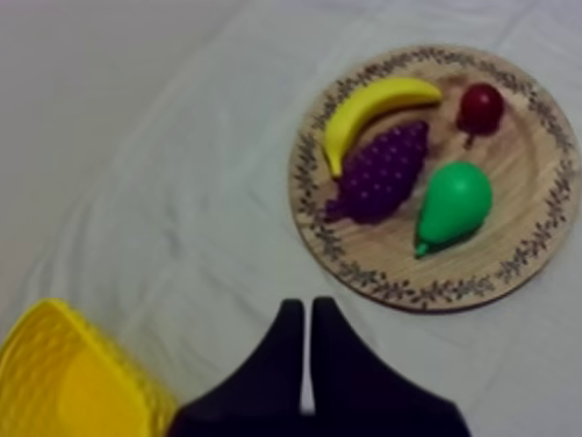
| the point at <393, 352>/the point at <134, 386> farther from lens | The point at <393, 352>. |
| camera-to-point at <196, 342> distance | 47.9 cm. |
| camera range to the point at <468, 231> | 43.2 cm. |
